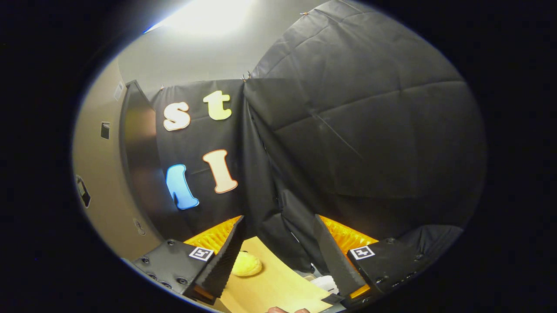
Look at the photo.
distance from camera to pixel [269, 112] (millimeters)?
712 millimeters.
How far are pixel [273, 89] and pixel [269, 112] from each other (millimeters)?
146 millimeters.
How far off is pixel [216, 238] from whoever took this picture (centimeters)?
9.1 centimeters.
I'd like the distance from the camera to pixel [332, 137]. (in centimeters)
43.5 centimeters.
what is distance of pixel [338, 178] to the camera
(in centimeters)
46.2 centimeters.
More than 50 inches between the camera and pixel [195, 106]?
No.
